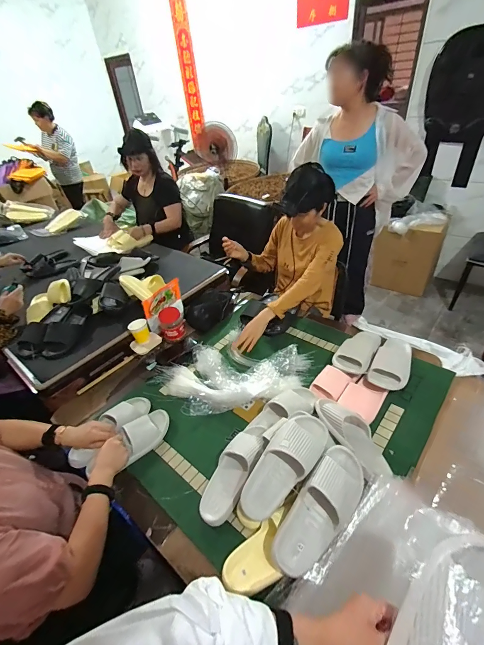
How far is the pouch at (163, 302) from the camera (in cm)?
128.0
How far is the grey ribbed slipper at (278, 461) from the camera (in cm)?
71.6
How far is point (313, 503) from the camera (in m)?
0.623
